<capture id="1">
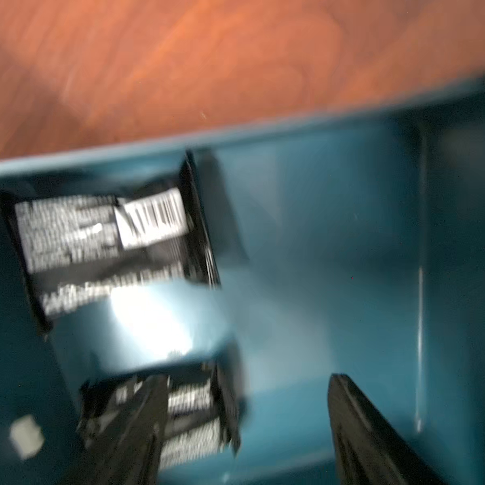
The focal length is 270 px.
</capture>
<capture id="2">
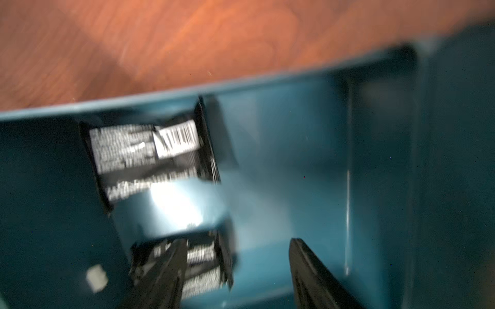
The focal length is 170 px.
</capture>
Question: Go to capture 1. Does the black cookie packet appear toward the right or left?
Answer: Left

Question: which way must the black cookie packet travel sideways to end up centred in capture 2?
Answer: Right

